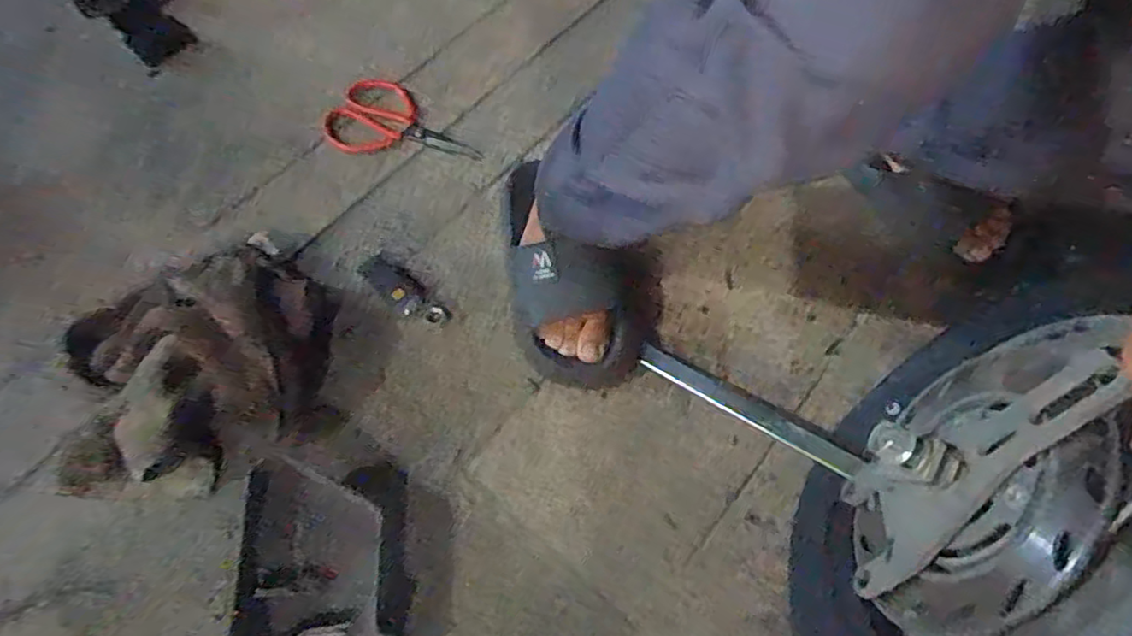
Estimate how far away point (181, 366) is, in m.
0.526
